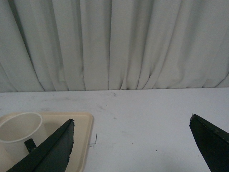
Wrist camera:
Of pixel x=134, y=77 and the handle located at x=30, y=145, which is a longer way from the camera? Answer: pixel x=134, y=77
the depth at pixel x=222, y=48? Roughly is fine. Answer: 53 cm
need distance the handle located at x=30, y=145 to pixel x=124, y=23
Roughly is fine. Answer: 41 cm
Could you estimate how far pixel x=195, y=16 is from the camera? Roughly is fine. Answer: 47 cm
